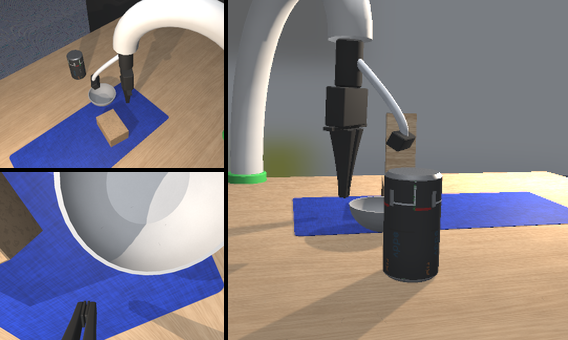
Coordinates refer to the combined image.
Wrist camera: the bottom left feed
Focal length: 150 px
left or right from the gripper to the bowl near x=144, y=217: right
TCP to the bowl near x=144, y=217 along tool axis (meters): 0.024
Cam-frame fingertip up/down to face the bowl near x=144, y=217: up
